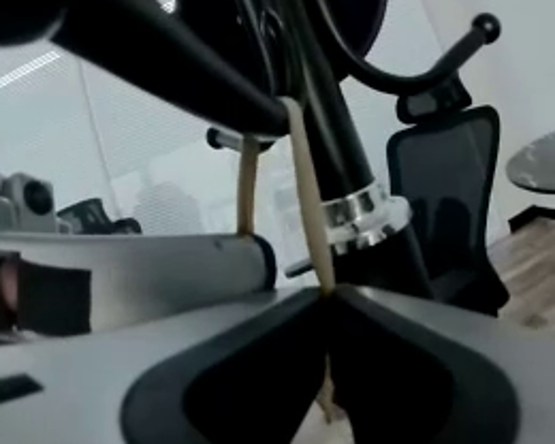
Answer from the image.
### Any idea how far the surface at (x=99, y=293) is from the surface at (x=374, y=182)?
0.4 ft.

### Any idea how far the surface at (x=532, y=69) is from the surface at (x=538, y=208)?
3.2 ft.

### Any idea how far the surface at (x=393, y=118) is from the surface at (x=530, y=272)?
3.7 ft.

